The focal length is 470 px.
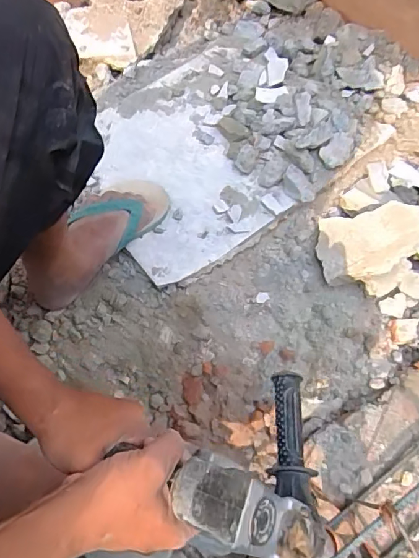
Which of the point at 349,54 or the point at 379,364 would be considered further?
the point at 349,54

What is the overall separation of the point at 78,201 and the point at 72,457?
20.95 inches

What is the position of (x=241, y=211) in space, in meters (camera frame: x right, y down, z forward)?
(0.051, -0.122, 0.826)

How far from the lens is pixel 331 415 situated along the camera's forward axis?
2.649ft

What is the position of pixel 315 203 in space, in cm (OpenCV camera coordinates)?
(19.1, -14.2, 88.5)

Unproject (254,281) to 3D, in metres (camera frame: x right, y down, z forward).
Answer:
(0.073, 0.001, 0.826)

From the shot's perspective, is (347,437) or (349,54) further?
(349,54)

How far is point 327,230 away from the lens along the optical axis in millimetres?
856

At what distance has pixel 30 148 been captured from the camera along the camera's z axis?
0.383 metres

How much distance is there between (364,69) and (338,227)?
1.225 ft

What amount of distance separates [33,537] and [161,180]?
25.22 inches

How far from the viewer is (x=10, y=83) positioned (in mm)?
348

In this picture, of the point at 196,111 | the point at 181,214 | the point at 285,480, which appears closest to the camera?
the point at 285,480

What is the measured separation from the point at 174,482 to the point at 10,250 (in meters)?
0.287

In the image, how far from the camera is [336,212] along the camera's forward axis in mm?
894

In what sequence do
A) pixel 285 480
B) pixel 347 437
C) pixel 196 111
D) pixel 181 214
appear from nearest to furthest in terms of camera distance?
pixel 285 480 → pixel 347 437 → pixel 181 214 → pixel 196 111

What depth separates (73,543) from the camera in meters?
0.339

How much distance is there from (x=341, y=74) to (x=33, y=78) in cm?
77.8

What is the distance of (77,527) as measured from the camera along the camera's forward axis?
0.343m

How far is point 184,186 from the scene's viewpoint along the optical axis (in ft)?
2.793

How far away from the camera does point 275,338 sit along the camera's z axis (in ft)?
2.691

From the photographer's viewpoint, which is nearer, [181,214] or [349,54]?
[181,214]

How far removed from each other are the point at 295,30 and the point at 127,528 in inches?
43.91
